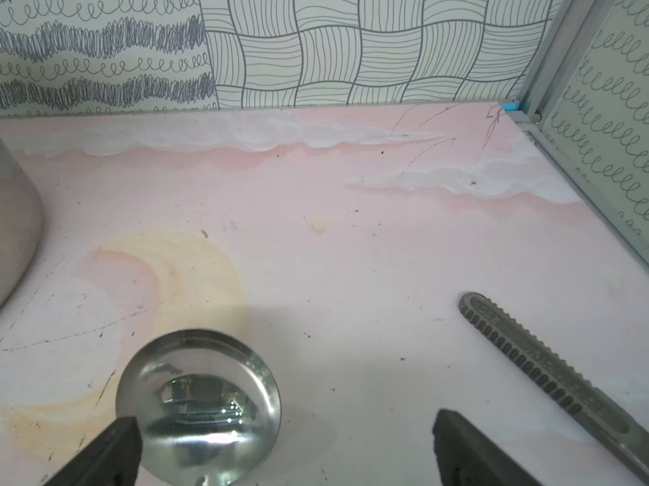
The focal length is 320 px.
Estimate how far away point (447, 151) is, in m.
0.312
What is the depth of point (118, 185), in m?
0.295
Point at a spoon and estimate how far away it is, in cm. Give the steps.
Pixel: (197, 392)
Opposite edges: (158, 338), (241, 477)
Span in the image = √((241 - 158)² + (477 - 338)²) = 162 px
True span ≈ 7.0 cm
Depth = focal length · true span / span in the image = 320 · 7.0 / 162 = 13.8 cm
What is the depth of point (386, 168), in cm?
29.9
